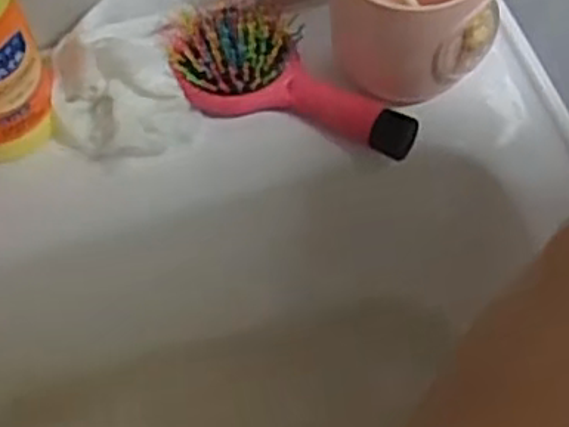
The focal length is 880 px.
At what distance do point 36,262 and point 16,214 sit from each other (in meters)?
0.029

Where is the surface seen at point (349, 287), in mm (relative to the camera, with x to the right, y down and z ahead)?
(39, 44, 521)

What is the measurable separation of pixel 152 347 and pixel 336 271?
0.370 ft

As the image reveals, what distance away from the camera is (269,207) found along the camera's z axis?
0.488 metres

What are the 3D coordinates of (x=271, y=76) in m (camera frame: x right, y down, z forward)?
(-0.007, -0.076, 0.495)

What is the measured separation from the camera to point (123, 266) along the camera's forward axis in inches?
19.14

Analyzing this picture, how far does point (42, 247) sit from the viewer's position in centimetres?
47.5

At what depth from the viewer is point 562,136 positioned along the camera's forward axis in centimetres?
52.1

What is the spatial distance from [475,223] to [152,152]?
18.6cm

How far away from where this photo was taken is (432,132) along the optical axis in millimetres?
510

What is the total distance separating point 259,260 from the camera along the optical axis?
504 millimetres

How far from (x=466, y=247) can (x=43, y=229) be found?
0.772 ft

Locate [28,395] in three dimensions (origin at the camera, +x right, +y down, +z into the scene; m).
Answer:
(-0.137, 0.098, 0.492)

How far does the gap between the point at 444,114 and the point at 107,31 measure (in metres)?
0.194

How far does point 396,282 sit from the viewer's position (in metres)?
0.523

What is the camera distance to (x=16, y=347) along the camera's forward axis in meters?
0.485

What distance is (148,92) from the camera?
493 mm

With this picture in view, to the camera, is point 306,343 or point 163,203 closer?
point 163,203

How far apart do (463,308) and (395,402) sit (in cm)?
6.9
